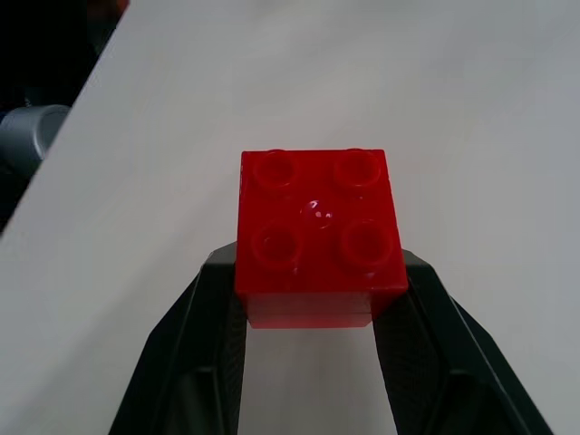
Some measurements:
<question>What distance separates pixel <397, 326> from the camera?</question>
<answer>roughly 7.3 cm</answer>
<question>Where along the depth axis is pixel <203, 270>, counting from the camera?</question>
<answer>roughly 7.3 cm</answer>
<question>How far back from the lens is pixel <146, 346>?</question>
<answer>roughly 6.2 cm</answer>
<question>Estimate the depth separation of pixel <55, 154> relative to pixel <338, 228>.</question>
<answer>roughly 10.4 cm</answer>
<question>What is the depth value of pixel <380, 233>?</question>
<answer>roughly 6.9 cm</answer>
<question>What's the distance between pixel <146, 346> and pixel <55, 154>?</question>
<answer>roughly 15.4 cm</answer>
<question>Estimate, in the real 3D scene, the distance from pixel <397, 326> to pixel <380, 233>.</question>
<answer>roughly 2.0 cm</answer>
